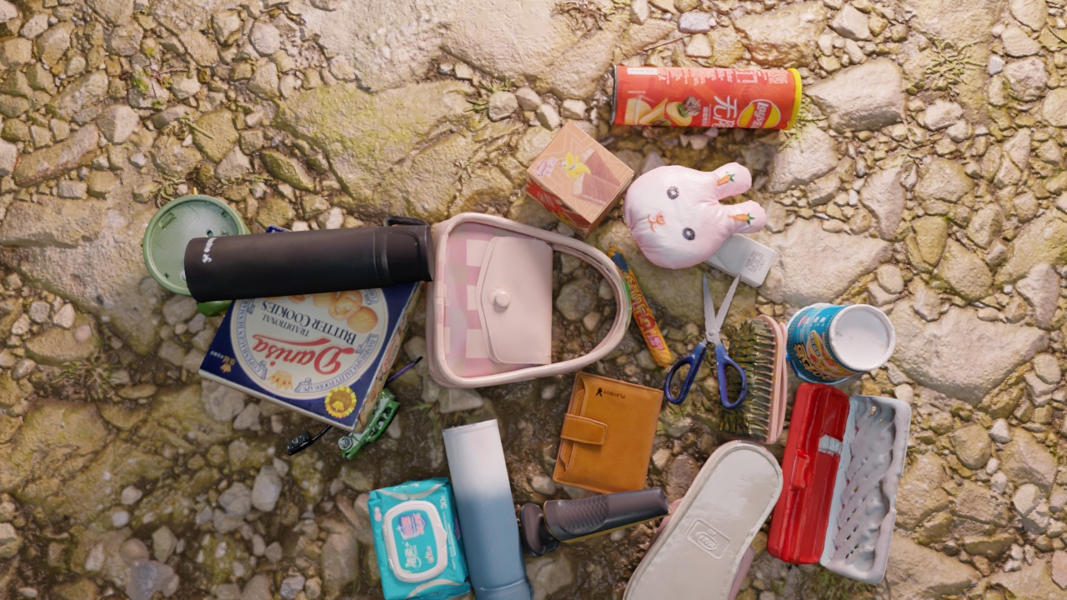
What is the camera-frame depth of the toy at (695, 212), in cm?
87.3
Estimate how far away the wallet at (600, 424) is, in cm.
87.6
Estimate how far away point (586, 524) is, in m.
0.812
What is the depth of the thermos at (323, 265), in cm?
80.0
